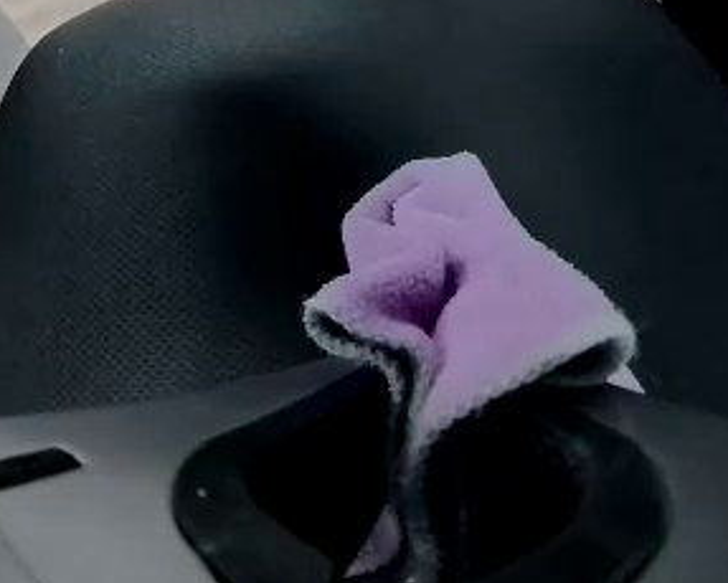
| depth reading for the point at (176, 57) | 0.15 m |
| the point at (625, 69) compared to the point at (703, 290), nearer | the point at (703, 290) |
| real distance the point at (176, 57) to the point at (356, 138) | 0.10 m |
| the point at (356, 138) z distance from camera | 0.14 m |
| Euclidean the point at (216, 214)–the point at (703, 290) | 0.19 m |
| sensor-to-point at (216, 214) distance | 0.14 m |
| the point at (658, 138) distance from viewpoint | 0.14 m |
